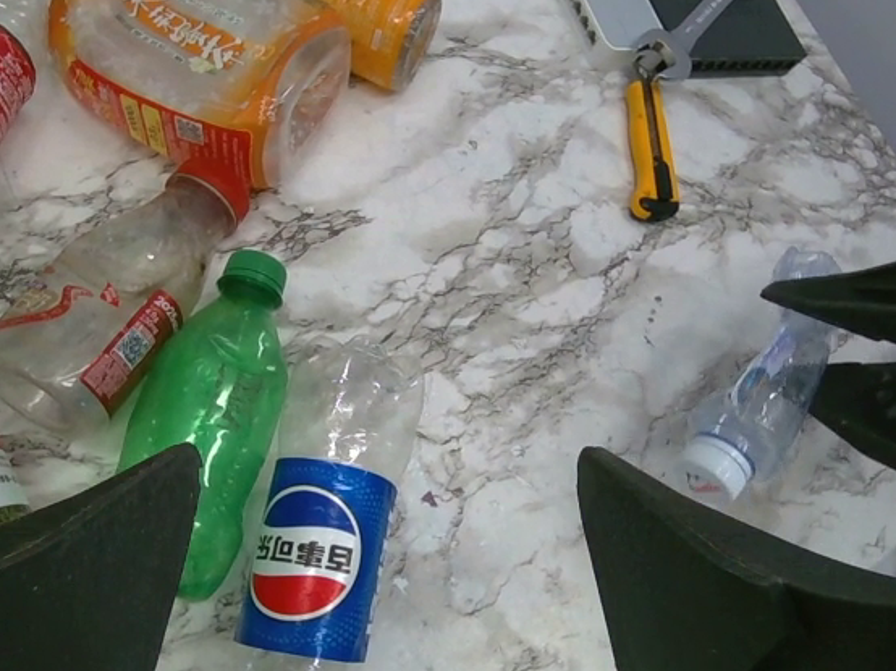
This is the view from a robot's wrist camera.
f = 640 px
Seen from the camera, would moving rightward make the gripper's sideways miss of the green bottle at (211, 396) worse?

Yes

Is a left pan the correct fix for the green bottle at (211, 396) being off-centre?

Yes

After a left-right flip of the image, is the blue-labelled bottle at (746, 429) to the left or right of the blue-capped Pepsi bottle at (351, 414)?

Left

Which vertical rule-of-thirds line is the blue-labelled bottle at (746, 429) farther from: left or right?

Left

